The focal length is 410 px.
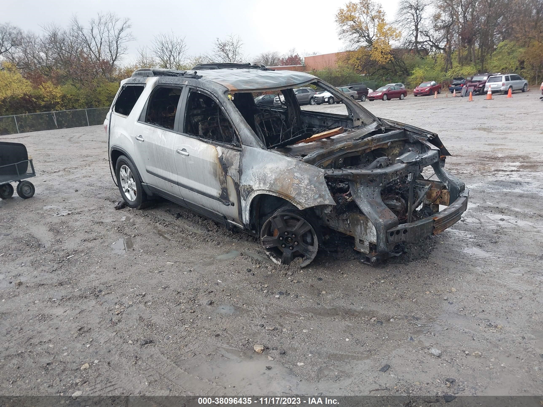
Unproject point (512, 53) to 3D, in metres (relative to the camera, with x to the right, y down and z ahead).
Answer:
(22.99, -14.31, 39.53)

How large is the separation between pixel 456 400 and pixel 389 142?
9.58 feet

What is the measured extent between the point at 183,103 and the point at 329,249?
2.47 metres

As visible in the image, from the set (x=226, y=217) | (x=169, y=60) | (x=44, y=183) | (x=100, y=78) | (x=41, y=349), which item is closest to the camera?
(x=41, y=349)

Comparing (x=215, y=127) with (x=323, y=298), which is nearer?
(x=323, y=298)

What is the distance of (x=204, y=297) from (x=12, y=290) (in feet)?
6.64

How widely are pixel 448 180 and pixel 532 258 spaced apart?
116 cm

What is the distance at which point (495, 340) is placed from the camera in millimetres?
3104

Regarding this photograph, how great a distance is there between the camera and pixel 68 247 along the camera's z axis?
5285 mm

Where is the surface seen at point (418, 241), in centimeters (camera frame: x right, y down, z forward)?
(168, 44, 475)

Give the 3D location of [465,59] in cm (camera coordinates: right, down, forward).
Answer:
(2095, -1558, 4469)

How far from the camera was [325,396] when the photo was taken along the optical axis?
267 cm

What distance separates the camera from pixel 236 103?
561cm

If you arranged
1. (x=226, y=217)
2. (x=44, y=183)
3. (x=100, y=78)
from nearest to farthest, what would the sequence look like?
1. (x=226, y=217)
2. (x=44, y=183)
3. (x=100, y=78)

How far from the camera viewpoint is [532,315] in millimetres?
3387

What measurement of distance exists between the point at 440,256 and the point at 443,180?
0.88m

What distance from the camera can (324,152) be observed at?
4129 mm

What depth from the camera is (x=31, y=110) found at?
2638 cm

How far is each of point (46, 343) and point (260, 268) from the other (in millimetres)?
2083

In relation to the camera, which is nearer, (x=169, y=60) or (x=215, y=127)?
(x=215, y=127)

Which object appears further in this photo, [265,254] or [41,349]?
[265,254]

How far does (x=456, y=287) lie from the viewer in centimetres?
388

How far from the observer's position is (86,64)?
100 feet
